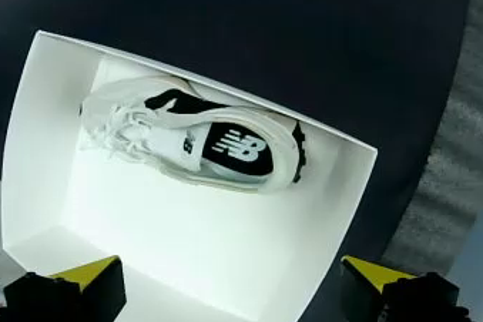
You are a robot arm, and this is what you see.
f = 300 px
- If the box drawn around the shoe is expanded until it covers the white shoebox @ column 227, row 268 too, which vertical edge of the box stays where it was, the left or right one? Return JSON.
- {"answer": "left"}
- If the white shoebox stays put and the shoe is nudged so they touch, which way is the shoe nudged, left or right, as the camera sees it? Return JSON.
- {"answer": "right"}
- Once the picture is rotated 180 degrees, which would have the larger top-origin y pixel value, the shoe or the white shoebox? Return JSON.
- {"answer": "the shoe"}
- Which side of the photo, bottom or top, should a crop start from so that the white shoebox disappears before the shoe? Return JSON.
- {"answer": "bottom"}
